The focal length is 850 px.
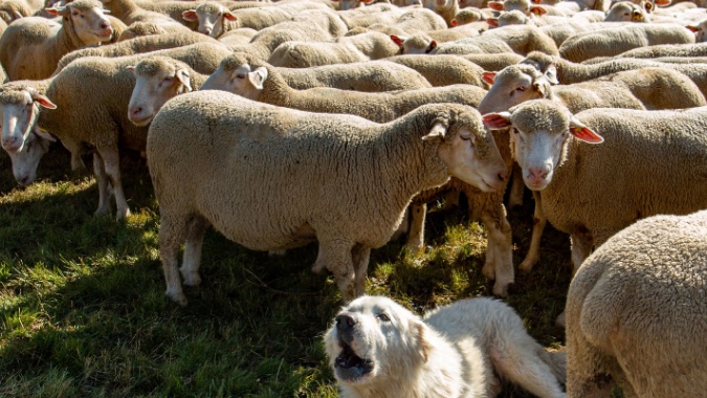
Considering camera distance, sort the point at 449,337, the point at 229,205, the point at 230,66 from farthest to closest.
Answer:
1. the point at 230,66
2. the point at 229,205
3. the point at 449,337

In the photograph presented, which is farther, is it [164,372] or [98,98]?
[98,98]

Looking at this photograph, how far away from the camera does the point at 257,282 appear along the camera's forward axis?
623 cm

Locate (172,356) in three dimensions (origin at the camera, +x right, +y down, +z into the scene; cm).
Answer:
(-112, 98, 527)

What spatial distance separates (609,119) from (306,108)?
237 cm

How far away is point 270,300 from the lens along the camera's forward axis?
5.98 m

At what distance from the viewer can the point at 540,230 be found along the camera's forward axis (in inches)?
259

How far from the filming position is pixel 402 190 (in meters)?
5.45

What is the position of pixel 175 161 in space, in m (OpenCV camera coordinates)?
(-1.23, -0.26, 5.92)

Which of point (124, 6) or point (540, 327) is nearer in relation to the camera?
point (540, 327)

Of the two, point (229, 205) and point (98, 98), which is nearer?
point (229, 205)

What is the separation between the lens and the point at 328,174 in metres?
5.50

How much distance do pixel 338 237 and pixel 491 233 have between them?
1349 millimetres

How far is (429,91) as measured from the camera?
6.71 meters

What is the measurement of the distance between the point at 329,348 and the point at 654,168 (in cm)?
294

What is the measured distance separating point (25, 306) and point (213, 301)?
1247mm

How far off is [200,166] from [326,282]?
1244 millimetres

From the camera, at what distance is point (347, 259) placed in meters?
5.52

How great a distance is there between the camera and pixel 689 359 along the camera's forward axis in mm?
2988

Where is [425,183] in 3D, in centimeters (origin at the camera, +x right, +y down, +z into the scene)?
(47, -10, 545)

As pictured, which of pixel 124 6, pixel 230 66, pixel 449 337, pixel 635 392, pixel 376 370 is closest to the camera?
pixel 635 392

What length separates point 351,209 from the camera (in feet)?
17.8

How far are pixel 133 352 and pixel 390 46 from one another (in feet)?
17.9
